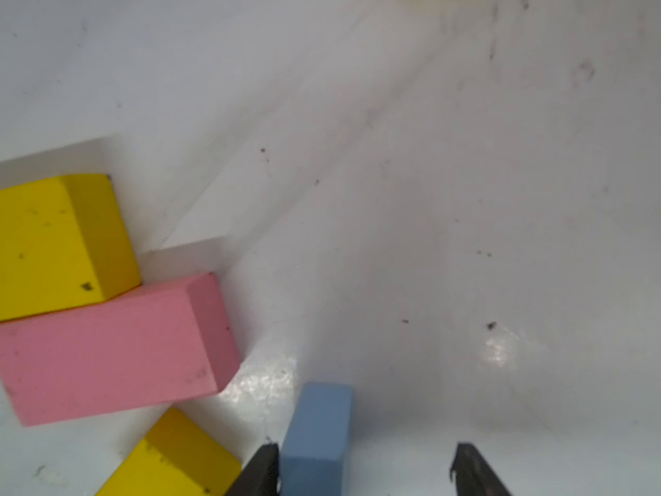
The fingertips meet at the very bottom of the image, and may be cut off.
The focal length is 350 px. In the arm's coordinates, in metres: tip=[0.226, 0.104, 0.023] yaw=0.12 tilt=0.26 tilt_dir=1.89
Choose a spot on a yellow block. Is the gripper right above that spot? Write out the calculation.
Yellow block: at (23, 250)
Going straight down, the gripper lands at: (369, 428)
Gap right in the image ~ -0.085 m
Gap up in the image ~ 0.055 m
Image right, in the arm's axes = (cos(yaw), sin(yaw)) = (cos(0.12), sin(0.12)) = (0.993, 0.120)
Image up, in the arm's axes = (-sin(yaw), cos(yaw)) = (-0.120, 0.993)
Move = gap right * image right + gap up * image up = -0.085 * (0.993, 0.120) + 0.055 * (-0.120, 0.993) = (-0.091, 0.044) m
Goal = tip + move = (0.226, 0.104) + (-0.091, 0.044) = (0.135, 0.148) m
Length of the move = sqrt((-0.091)**2 + 0.044**2) = 0.101 m
Lined up (within 0.02 m)? 0.101 >= 0.02, so no
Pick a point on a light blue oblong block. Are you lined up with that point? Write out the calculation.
Light blue oblong block: at (314, 449)
Going straight down, the gripper lands at: (369, 428)
Gap right in the image ~ -0.013 m
Gap up in the image ~ 0.013 m (as if seen from straight overhead; perspective puts the point's pixel below the landing spot)
Image right, in the arm's axes = (cos(yaw), sin(yaw)) = (cos(0.12), sin(0.12)) = (0.993, 0.120)
Image up, in the arm's axes = (-sin(yaw), cos(yaw)) = (-0.120, 0.993)
Move = gap right * image right + gap up * image up = -0.013 * (0.993, 0.120) + 0.013 * (-0.120, 0.993) = (-0.014, 0.011) m
Goal = tip + move = (0.226, 0.104) + (-0.014, 0.011) = (0.212, 0.115) m
Length of the move = sqrt((-0.014)**2 + 0.011**2) = 0.018 m
Lined up (within 0.02 m)? 0.018 < 0.02, so yes
